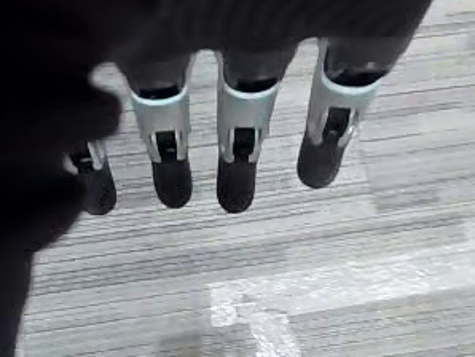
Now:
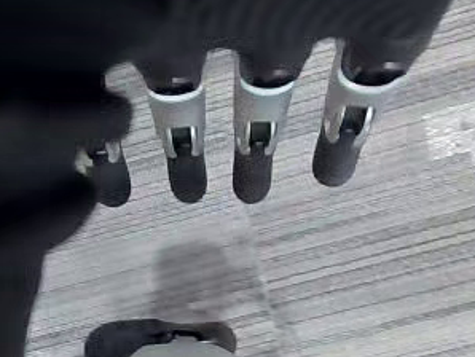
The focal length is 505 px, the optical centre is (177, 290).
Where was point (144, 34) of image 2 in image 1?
on the gripper
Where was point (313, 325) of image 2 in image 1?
out of view
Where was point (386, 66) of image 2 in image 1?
on the gripper
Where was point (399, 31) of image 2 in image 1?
on the gripper
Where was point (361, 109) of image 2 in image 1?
on the gripper
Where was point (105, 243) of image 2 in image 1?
out of view
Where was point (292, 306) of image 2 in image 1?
out of view
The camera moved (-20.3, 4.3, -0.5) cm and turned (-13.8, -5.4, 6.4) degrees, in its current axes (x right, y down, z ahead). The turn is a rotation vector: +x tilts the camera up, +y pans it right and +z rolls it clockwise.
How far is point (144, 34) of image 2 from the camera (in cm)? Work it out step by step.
In image 1: it moves with the camera, so can't triangulate
Depth ≈ 6.0 cm
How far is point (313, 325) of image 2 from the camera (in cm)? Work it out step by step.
In image 1: out of view, so can't triangulate
Depth ≈ 61.1 cm
